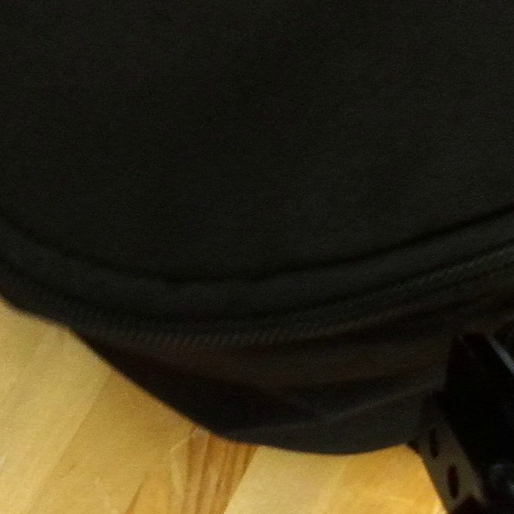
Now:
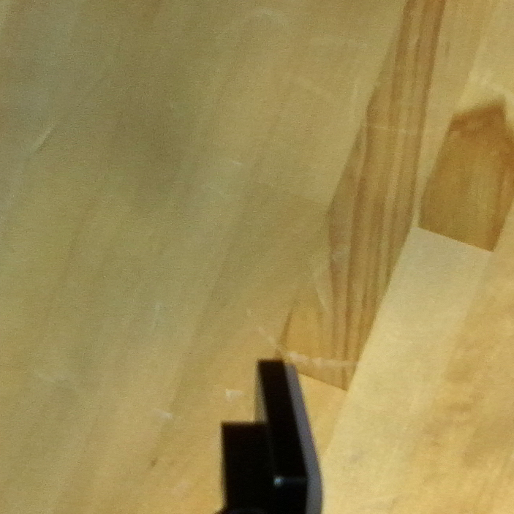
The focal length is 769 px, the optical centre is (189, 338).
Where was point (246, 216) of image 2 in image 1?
[112, 379]
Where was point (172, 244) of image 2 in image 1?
[31, 397]
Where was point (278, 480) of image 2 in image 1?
on the gripper
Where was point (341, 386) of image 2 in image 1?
out of view
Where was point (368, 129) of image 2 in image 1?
hidden
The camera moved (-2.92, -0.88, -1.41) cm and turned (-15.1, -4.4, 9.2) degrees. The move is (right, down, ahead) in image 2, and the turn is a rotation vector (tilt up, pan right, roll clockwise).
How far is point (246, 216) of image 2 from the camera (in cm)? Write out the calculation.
Same point in image 1: (112, 379)
Lens distortion: small
Without the rotation = (112, 379) rotated by (15.1, 4.4, -9.2) degrees = (162, 182)
Shift in x = 162 − 246 = -84 px
Pixels from centre = 162 − 189 = -27 px
Depth = (focal length × move right − pixels from centre × move ahead) ÷ shift = (769 × (-2.92) − (-27) × (-1.41)) ÷ (-84) = (-2245.48 − 38.07) ÷ (-84) = -2283.55 ÷ (-84) = 27.2 cm
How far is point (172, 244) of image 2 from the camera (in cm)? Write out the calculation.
Same point in image 1: (31, 397)
Lens distortion: small
Without the rotation = (31, 397) rotated by (15.1, 4.4, -9.2) degrees = (86, 214)
Shift in x = 86 − 172 = -86 px
Pixels from centre = 86 − 189 = -103 px
Depth = (focal length × move right − pixels from centre × move ahead) ÷ shift = (769 × (-2.92) − (-103) × (-1.41)) ÷ (-86) = (-2245.48 − 145.23) ÷ (-86) = -2390.71 ÷ (-86) = 27.8 cm
